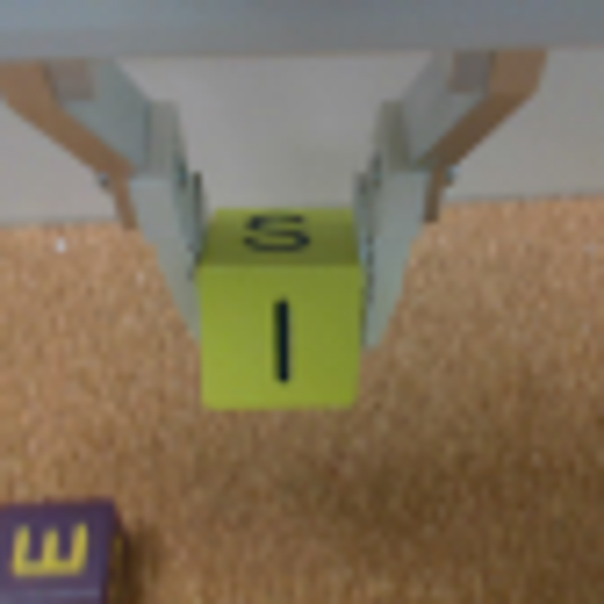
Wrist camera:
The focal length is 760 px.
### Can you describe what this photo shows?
A gripper's two fingers hold a yellow-green lettered block above a speckled brown surface, with part of a purple block showing at the lower left.

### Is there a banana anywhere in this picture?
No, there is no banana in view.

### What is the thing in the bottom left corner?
It is a purple block with a yellow letter on it.

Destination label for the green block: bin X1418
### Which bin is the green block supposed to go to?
Bin X1418

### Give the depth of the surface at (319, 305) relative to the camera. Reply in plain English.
The camera is 0.160m from the surface at (319, 305).

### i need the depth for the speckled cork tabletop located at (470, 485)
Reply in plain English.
0.292m or so.

